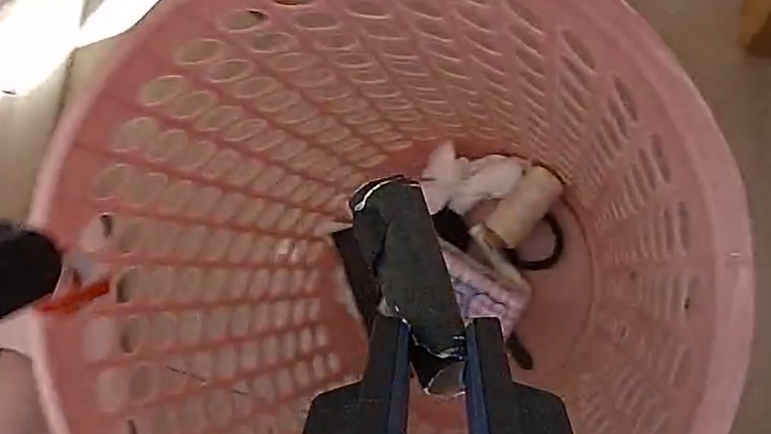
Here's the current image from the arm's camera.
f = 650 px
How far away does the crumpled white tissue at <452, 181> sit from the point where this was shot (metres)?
0.378 m
